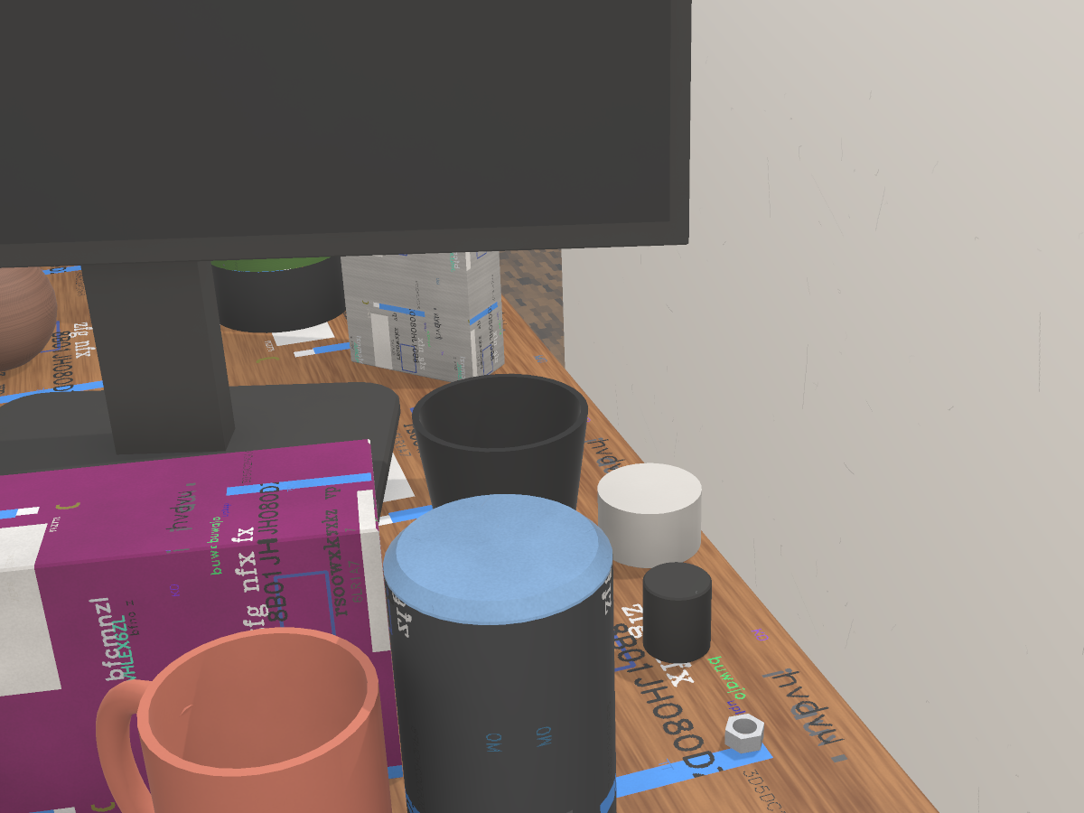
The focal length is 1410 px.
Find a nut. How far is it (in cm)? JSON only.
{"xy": [742, 728], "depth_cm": 51.1}
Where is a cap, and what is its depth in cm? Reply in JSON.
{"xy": [650, 514], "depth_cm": 60.1}
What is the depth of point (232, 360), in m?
0.831
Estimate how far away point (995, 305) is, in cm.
72.1
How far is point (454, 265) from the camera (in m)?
0.758
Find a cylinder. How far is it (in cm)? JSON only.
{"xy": [677, 612], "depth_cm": 54.0}
